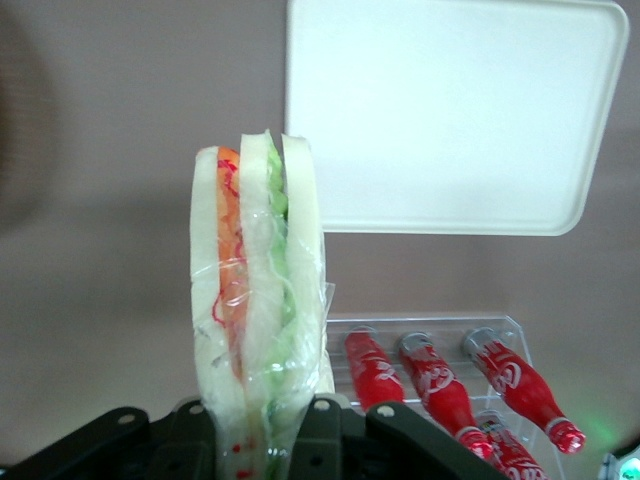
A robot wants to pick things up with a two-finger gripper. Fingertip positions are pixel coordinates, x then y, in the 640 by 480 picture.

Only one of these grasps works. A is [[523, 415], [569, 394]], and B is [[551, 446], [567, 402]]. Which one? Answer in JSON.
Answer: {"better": "B", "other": "misses"}

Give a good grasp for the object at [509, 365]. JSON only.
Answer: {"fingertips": [[535, 434], [571, 410]]}

